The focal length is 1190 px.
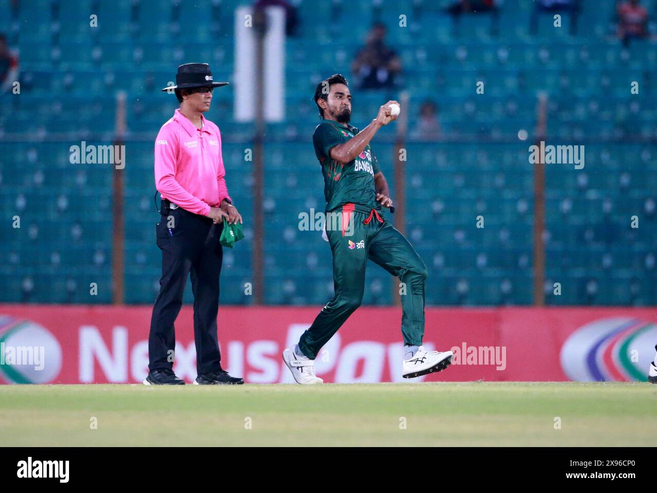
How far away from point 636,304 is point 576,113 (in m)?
2.53

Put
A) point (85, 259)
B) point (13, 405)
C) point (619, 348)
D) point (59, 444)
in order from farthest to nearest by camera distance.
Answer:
point (85, 259), point (619, 348), point (13, 405), point (59, 444)

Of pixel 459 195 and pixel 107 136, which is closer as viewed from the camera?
pixel 107 136

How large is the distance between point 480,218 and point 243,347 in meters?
4.06

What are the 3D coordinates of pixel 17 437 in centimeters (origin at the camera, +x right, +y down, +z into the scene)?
(-141, 87, 541)

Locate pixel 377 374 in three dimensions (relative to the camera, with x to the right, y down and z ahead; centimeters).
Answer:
(41, 108, 1005)

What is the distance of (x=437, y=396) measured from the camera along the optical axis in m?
6.68

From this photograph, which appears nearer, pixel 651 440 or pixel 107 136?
pixel 651 440

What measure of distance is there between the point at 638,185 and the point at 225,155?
4.76m

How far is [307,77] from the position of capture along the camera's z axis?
47.5ft

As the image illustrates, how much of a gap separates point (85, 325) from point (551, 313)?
395 centimetres

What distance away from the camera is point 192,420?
5.80m

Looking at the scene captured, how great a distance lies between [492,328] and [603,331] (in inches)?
36.1

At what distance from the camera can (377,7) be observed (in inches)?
586

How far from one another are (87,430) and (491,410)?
6.81 feet

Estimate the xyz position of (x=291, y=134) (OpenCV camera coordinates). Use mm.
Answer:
(-430, -1311, 13984)

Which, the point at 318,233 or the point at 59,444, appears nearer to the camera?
the point at 59,444

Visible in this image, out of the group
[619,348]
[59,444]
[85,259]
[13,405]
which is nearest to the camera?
[59,444]

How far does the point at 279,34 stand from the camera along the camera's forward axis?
14538mm

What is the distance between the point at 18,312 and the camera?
398 inches

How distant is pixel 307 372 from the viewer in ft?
24.7

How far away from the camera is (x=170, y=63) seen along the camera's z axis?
47.8ft

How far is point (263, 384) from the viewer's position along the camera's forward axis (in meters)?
7.54
